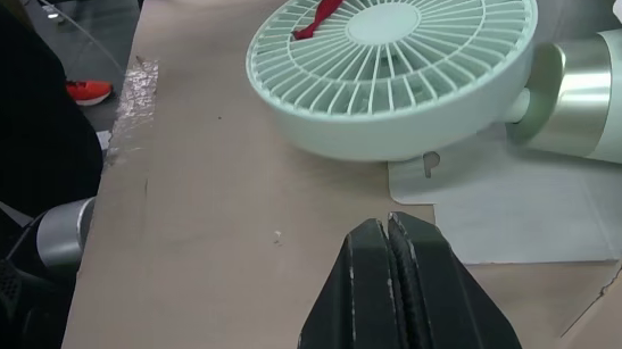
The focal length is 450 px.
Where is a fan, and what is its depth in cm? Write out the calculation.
Position in the image: (419, 61)
Edge pixels: (265, 100), (537, 16)
Apparent size = √((537 − 265)² + (100 − 16)²) = 285 px
Real size ≈ 12.2 cm
Depth = focal length × real size ÷ apparent size = 450 × 12.2 ÷ 285 = 19.3 cm
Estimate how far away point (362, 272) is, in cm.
6.9
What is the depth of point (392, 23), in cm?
21.7
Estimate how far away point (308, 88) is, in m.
0.200
